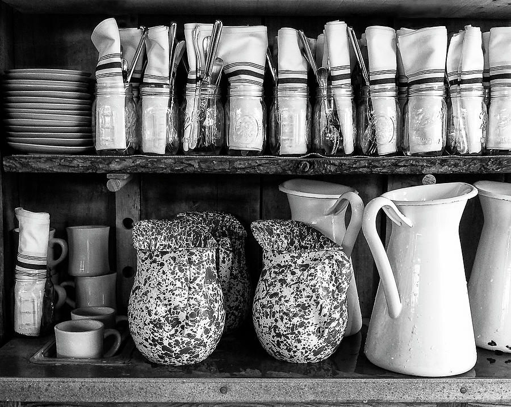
what is distance between the white ceramic plate at (44, 100) and the striped napkin at (385, 82)
Reply in plain English.
Roughly 61 centimeters in a straight line.
Give me the depth of the white ceramic plate at (44, 100). Reply in plain English.
About 141 centimeters.
Could you work out the distance between the rolled white napkin at (340, 75) and the jar with rolled napkin at (112, 95)? Reply in plain English.
Roughly 41 centimeters.
From where this photo was taken, how far away is the striped napkin at (385, 82)? Reply in plain English.
Looks like 141 centimeters.
Between pixel (485, 314) and the white enamel pitcher at (420, 283), what's the distance? Reply in plain English.
roughly 18 centimeters
Estimate the camera's range to the rolled white napkin at (340, 75). Reply in plain English.
The camera is 140 centimeters from the rolled white napkin at (340, 75).
